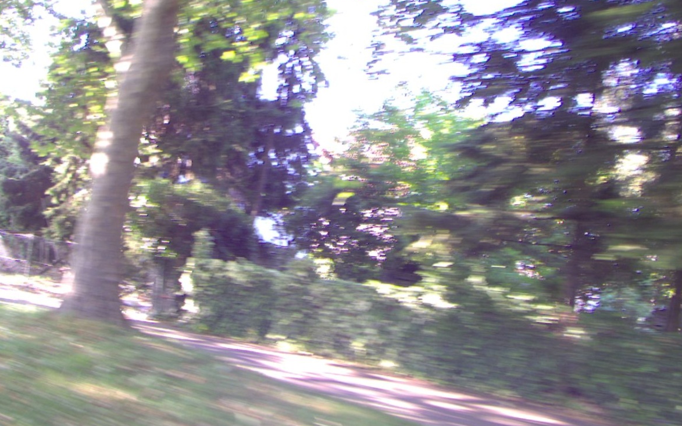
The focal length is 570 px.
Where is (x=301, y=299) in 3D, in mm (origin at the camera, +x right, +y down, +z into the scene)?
(-832, 1735, 11898)

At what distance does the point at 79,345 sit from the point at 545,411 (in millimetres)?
7076

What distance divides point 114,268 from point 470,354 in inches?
247

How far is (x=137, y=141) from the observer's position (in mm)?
7797

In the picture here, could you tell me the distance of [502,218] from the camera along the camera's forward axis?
363 inches

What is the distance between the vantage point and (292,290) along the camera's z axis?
473 inches

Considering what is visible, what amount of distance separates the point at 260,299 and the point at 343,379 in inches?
138

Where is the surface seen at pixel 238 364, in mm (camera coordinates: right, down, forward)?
(-1696, 2398, 9172)

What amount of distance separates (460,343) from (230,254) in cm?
641

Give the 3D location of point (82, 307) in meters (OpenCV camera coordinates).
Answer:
(-3.40, 1.18, 7.23)

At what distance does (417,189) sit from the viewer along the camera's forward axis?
23.1 m

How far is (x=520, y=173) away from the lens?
384 inches

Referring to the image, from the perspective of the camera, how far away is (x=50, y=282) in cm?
1756

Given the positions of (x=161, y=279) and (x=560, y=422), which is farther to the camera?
(x=161, y=279)

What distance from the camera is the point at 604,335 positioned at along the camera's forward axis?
9545 mm

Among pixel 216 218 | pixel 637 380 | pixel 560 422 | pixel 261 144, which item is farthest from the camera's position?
pixel 261 144

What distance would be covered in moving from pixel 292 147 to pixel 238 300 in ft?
28.4

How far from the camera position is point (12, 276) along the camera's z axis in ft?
58.7

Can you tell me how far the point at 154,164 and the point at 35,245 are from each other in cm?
1149

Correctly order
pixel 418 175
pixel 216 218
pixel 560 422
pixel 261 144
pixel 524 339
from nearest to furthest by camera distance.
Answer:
pixel 560 422 → pixel 524 339 → pixel 216 218 → pixel 418 175 → pixel 261 144

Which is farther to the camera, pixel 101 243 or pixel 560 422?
pixel 560 422

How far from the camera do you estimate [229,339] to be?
1206 cm

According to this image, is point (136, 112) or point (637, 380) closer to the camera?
point (136, 112)
